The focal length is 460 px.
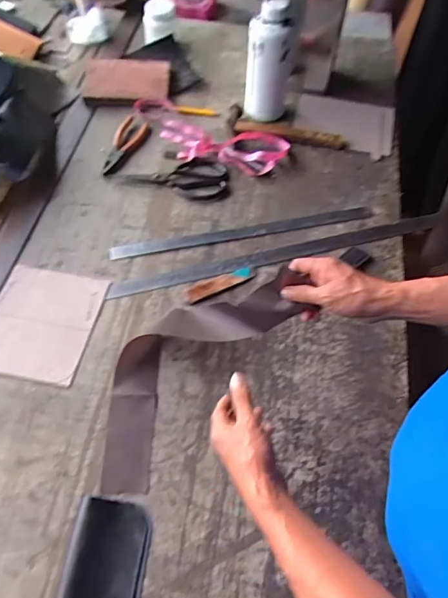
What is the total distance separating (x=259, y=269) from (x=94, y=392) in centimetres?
34.0

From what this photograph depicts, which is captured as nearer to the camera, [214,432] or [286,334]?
[214,432]

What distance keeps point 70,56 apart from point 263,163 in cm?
60.5

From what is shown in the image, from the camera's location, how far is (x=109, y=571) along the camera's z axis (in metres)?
0.533

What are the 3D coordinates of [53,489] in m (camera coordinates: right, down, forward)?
(-0.221, 0.247, 0.593)

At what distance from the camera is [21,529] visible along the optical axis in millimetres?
564

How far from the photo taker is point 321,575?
1.225 feet

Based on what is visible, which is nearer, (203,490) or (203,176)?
(203,490)

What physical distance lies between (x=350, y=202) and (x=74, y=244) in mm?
528

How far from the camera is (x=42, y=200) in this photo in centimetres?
90.1

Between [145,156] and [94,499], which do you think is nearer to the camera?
[94,499]

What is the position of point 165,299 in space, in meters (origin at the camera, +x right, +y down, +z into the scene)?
(-0.096, 0.001, 0.758)

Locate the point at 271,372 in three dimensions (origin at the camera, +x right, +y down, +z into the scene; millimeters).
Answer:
(72, 110, 693)

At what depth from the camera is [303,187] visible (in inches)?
36.35

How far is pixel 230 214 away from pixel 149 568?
0.596m

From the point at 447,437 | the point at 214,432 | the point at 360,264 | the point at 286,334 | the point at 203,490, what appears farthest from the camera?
the point at 360,264

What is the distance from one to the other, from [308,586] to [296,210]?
65.8 centimetres

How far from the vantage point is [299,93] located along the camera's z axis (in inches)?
42.72

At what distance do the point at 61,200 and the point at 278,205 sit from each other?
41.7cm

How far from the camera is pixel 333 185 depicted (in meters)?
0.924

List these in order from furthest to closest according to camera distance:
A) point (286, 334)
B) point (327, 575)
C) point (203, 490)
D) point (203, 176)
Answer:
point (203, 176), point (286, 334), point (203, 490), point (327, 575)

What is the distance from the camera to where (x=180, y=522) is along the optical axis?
57.7 cm

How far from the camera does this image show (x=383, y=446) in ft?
2.091
